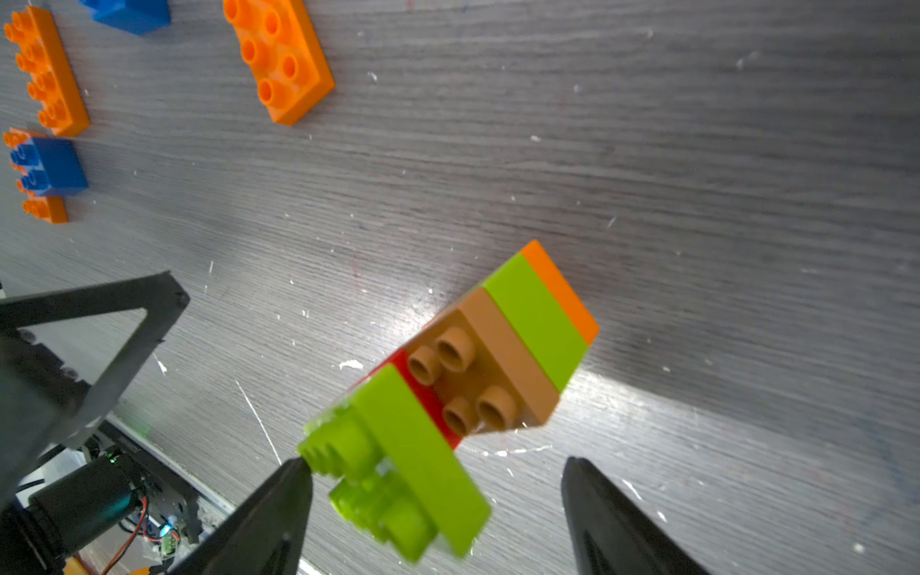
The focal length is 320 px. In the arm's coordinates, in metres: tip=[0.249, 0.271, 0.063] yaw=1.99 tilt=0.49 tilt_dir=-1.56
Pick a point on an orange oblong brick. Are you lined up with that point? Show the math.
Orange oblong brick: pixel (279, 44)
Spot straight below the gripper: (449, 472)
Offset right in the picture ≈ -0.093 m
Offset up in the picture ≈ 0.127 m
Picture right, in the arm's axes = (cos(yaw), sin(yaw)) = (cos(1.99), sin(1.99)) = (-0.407, 0.913)
Picture up, in the arm's axes = (-sin(yaw), cos(yaw)) = (-0.913, -0.407)
Move = offset right · picture right + offset up · picture up = -0.093 · (-0.407, 0.913) + 0.127 · (-0.913, -0.407) = (-0.078, -0.137) m
New position = tip + move = (0.249, 0.271) + (-0.078, -0.137) = (0.171, 0.134) m
Distance to move = √((-0.078)² + (-0.137)²) = 0.158 m
Lined up (within 0.02 m)? 0.158 ≥ 0.02, so no
